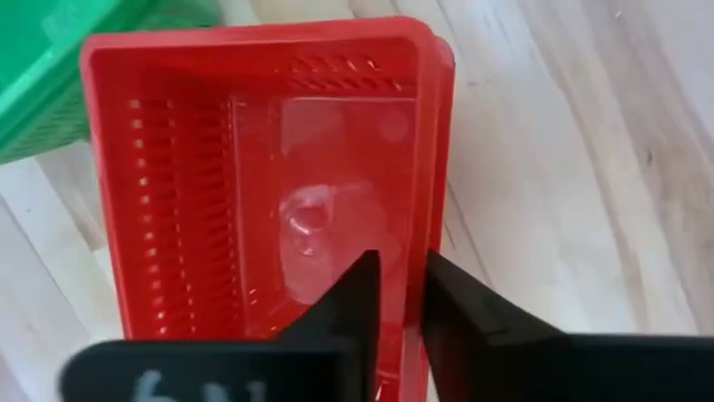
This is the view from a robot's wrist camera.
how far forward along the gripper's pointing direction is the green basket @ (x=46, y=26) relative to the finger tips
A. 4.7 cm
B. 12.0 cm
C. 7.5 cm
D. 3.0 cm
B

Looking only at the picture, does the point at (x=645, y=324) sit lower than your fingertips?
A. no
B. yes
B

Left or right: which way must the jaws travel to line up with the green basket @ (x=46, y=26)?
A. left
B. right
A

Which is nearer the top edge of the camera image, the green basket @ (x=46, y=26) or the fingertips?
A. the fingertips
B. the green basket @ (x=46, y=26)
B

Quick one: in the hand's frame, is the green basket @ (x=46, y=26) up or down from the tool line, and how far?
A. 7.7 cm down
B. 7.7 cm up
B

